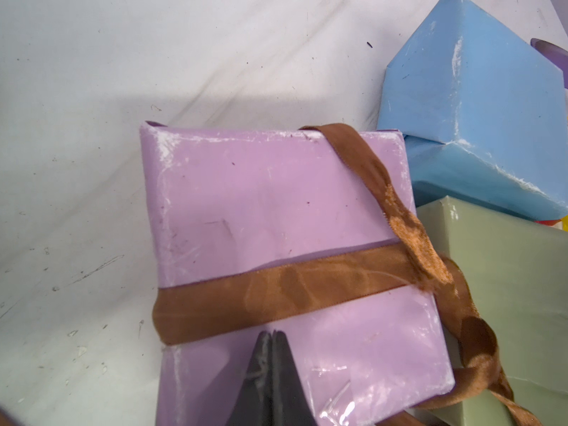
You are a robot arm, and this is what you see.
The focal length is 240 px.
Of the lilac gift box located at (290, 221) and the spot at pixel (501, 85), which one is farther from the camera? the spot at pixel (501, 85)
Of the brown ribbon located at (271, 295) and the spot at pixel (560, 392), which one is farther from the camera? the spot at pixel (560, 392)
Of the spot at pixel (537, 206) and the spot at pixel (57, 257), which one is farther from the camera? the spot at pixel (537, 206)
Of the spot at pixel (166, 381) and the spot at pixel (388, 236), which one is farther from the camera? the spot at pixel (388, 236)
